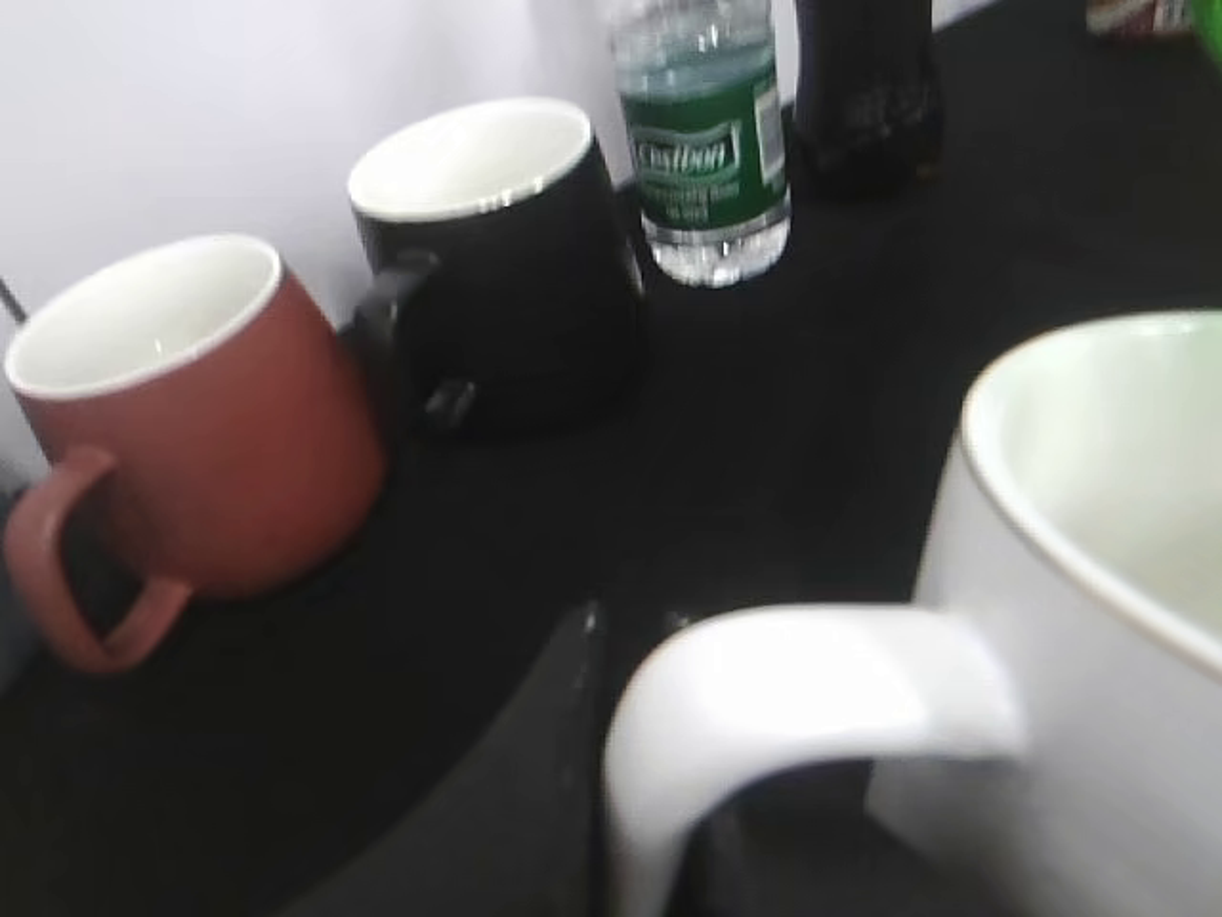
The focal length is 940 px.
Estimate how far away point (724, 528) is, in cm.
22.5
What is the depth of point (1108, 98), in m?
0.356
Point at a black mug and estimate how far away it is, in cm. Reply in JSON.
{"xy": [506, 258], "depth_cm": 24.3}
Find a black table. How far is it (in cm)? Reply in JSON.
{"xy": [764, 440], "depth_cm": 24.8}
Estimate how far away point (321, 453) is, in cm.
24.0
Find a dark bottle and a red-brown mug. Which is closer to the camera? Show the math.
Dark bottle: pixel (863, 86), depth ≈ 32.0 cm
Red-brown mug: pixel (193, 430), depth ≈ 21.5 cm
Compare the depths: 21.5 < 32.0
Closer to the camera: red-brown mug
